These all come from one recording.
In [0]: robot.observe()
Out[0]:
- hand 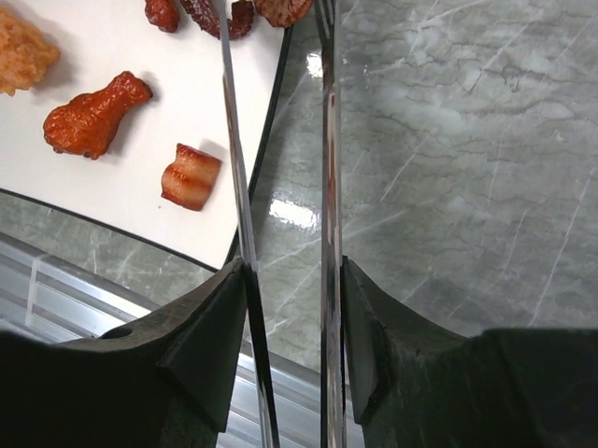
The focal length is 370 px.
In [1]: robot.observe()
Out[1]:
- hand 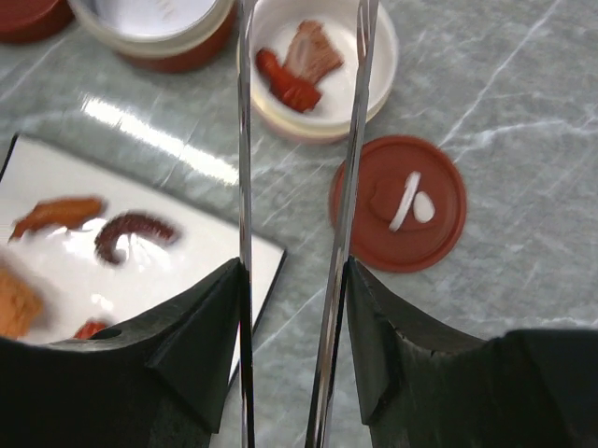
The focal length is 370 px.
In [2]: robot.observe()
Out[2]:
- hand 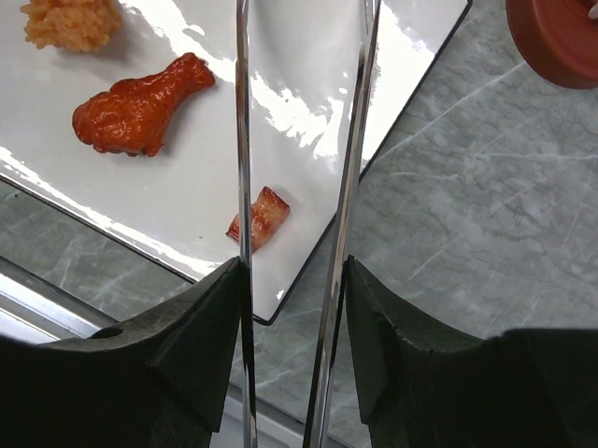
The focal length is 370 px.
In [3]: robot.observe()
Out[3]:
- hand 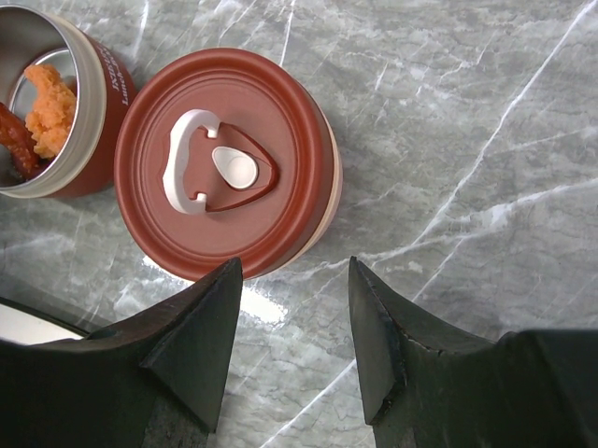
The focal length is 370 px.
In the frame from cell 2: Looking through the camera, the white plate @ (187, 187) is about 0.206 m away.
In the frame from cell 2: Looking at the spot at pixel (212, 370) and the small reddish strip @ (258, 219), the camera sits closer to the spot at pixel (212, 370).
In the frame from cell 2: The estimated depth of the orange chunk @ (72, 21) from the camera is 0.161 m.
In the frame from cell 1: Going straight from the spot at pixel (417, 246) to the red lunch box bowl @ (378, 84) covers 0.132 m.
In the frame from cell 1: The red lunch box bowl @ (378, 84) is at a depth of 0.273 m.
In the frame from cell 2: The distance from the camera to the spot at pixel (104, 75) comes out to 0.193 m.
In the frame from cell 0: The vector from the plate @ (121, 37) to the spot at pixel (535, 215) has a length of 0.259 m.
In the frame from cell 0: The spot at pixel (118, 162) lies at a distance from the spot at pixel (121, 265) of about 0.076 m.
